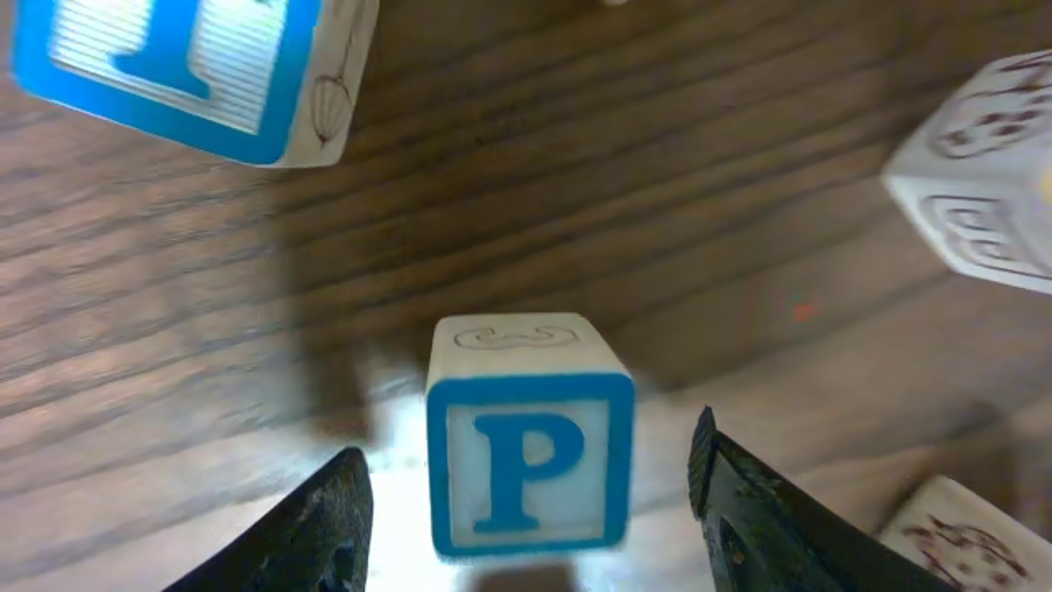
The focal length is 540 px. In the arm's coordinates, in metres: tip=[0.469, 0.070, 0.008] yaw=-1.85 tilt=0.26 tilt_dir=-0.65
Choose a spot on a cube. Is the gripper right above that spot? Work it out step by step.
Cube: at (531, 392)
Going straight down, the gripper lands at: (519, 489)
Error right in the image ≈ 0.000 m
Error up in the image ≈ 0.025 m
Image right, in the arm's axes = (cos(yaw), sin(yaw)) = (cos(-1.85), sin(-1.85)) = (-0.276, -0.961)
Image up, in the arm's axes = (-sin(yaw), cos(yaw)) = (0.961, -0.276)
Move = error right × image right + error up × image up = 0.000 × (-0.276, -0.961) + 0.025 × (0.961, -0.276) = (0.024, -0.007) m
Target = tip + move = (0.469, 0.070) + (0.024, -0.007) = (0.493, 0.063) m
Length of the move = √(0.024² + (-0.007)²) = 0.025 m
Lined up (within 0.02 m)? 0.025 ≥ 0.02, so no
